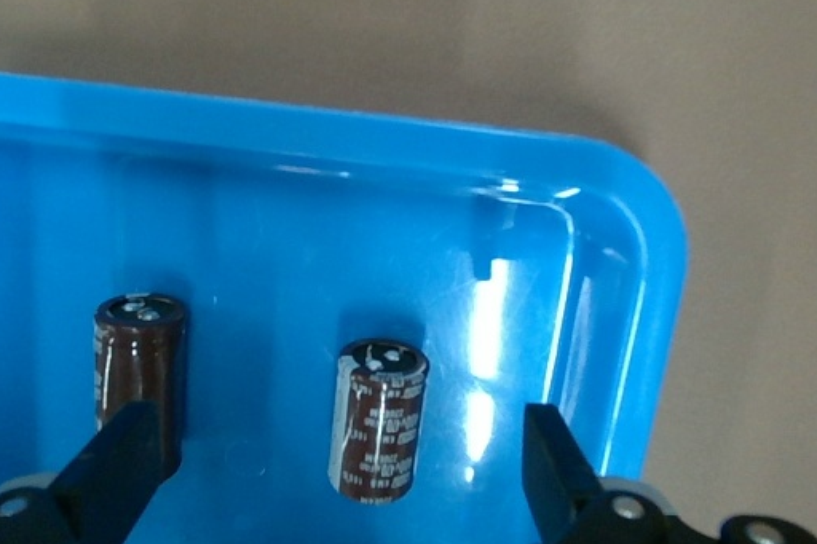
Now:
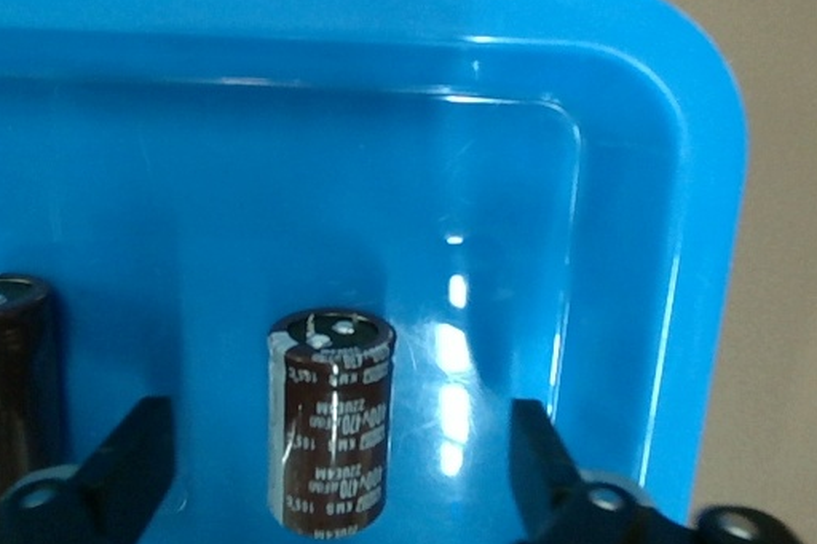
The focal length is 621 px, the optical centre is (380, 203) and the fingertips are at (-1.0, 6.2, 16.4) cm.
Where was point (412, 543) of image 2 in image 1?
[430, 516]
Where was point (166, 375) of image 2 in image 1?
[262, 377]
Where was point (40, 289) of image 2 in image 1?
[179, 309]
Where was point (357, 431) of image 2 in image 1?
[396, 431]
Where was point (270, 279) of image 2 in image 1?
[341, 314]
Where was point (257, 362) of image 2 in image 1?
[329, 375]
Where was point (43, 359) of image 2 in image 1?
[179, 360]
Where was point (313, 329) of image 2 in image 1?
[371, 355]
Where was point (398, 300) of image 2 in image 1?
[432, 336]
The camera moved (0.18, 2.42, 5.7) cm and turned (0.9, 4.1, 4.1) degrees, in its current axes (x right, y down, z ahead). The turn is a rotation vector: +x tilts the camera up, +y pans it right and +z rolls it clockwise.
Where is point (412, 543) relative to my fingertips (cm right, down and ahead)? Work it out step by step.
Match in image 1: (430, 516)
Lens distortion: small
With the camera's turn undone = (430, 516) rotated by (-0.9, -4.1, -4.1) degrees = (408, 524)
Parallax in y = 524 − 543 = -19 px
Pixels from centre = 524 − 203 = 321 px
Depth = (focal length × move down − pixels from centre × move ahead) / parallax = (621 × 2.42 − 321 × 5.7) / (-19) = (1502.82 − 1829.7) / (-19) = -326.88 / (-19) = 17.2 cm
Right of the camera = (x − centre x) × depth / focal length = (412 − 380) × 17.2 / 621 = 0.9 cm
Down from the camera = (y − centre y) × depth / focal length = (543 − 203) × 17.2 / 621 = 9.4 cm
From the fingertips = (right, down, depth) − fingertips = (0.9, 9.4, 17.2) − (-1.0, 6.2, 16.4) = (1.9, 3.2, 0.8) cm
Would closing now pinch that exact spot? no
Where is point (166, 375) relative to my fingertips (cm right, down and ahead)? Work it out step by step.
Match in image 1: (262, 377)
Lens distortion: small
With the camera's turn undone = (262, 377) rotated by (-0.9, -4.1, -4.1) degrees = (228, 400)
Parallax in x = 228 − 166 = 62 px
Pixels from centre = 228 − 380 = -152 px
Depth = (focal length × move right − pixels from centre × move ahead) / parallax = (621 × 0.18 − (-152) × 5.7) / 62 = (111.78 − (-866.4)) / 62 = 978.18 / 62 = 15.8 cm
Right of the camera = (x − centre x) × depth / focal length = (166 − 380) × 15.8 / 621 = -5.4 cm
Down from the camera = (y − centre y) × depth / focal length = (375 − 203) × 15.8 / 621 = 4.4 cm
From the fingertips = (right, down, depth) − fingertips = (-5.4, 4.4, 15.8) − (-1.0, 6.2, 16.4) = (-4.4, -1.8, -0.6) cm
Would closing now pinch that exact spot? no
